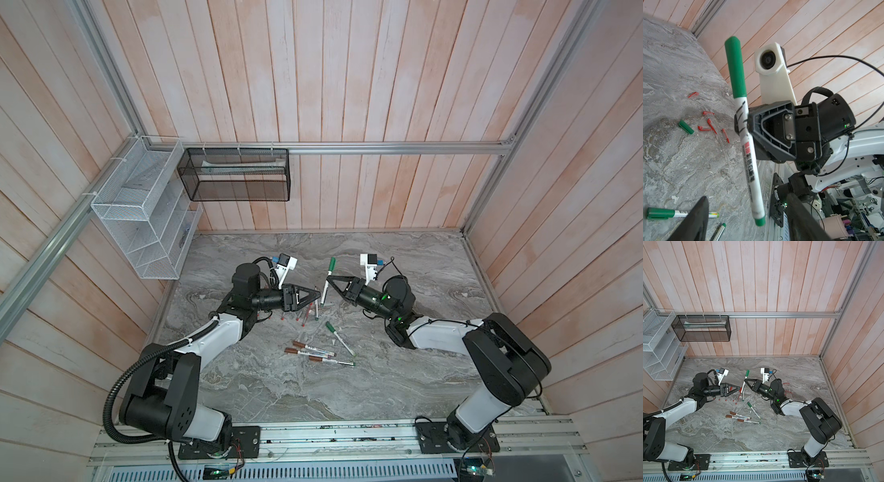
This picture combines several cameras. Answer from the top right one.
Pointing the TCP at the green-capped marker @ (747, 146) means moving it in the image up.
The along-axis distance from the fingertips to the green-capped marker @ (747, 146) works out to 3.5 cm.
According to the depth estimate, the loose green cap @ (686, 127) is 33.1 cm from the camera.
